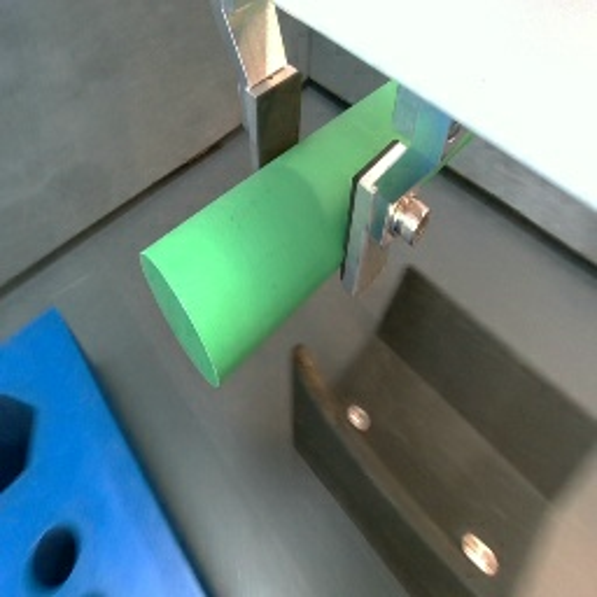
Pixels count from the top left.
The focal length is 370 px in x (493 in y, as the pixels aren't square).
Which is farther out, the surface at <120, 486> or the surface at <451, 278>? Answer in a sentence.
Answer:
Between the surface at <120, 486> and the surface at <451, 278>, the one lying at greater depth is the surface at <451, 278>.
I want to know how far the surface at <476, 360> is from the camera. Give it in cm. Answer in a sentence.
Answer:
The estimated depth of the surface at <476, 360> from the camera is 20.7 centimetres.
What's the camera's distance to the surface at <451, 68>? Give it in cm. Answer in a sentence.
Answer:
The surface at <451, 68> has a depth from the camera of 6.7 centimetres.
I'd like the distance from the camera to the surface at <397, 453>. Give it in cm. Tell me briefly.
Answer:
The depth of the surface at <397, 453> is 20.3 centimetres.
